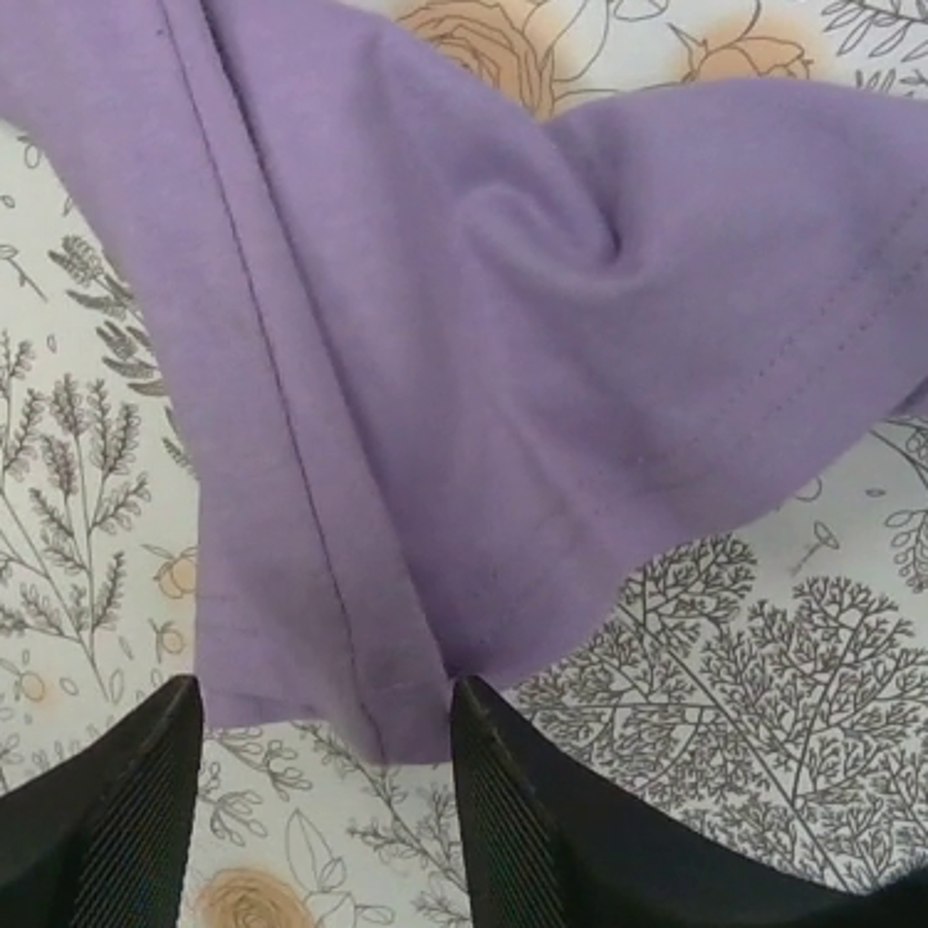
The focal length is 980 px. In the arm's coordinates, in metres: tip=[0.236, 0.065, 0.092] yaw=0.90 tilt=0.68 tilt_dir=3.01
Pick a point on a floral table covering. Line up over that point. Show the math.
Floral table covering: pixel (867, 686)
Where the gripper would land: (351, 672)
Error right in the picture ~ 0.085 m
Error up in the picture ~ -0.017 m
Picture right, in the arm's axes = (cos(yaw), sin(yaw)) = (cos(0.90), sin(0.90)) = (0.622, 0.783)
Picture up, in the arm's axes = (-sin(yaw), cos(yaw)) = (-0.783, 0.622)
Move = error right * picture right + error up * picture up = 0.085 * (0.622, 0.783) + (-0.017) * (-0.783, 0.622) = (0.066, 0.056) m
New position = tip + move = (0.236, 0.065) + (0.066, 0.056) = (0.302, 0.121) m
Distance to move = sqrt(0.066**2 + 0.056**2) = 0.087 m
Lined up to begin with (within 0.02 m)? 0.087 >= 0.02, so no
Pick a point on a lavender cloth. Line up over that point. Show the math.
Lavender cloth: pixel (488, 355)
Where the gripper would land: (351, 672)
Error right in the picture ~ 0.012 m
Error up in the picture ~ 0.049 m
Picture right, in the arm's axes = (cos(yaw), sin(yaw)) = (cos(0.90), sin(0.90)) = (0.622, 0.783)
Picture up, in the arm's axes = (-sin(yaw), cos(yaw)) = (-0.783, 0.622)
Move = error right * picture right + error up * picture up = 0.012 * (0.622, 0.783) + 0.049 * (-0.783, 0.622) = (-0.031, 0.040) m
New position = tip + move = (0.236, 0.065) + (-0.031, 0.040) = (0.205, 0.105) m
Distance to move = sqrt((-0.031)**2 + 0.040**2) = 0.051 m
Lined up to begin with (within 0.02 m)? 0.051 >= 0.02, so no
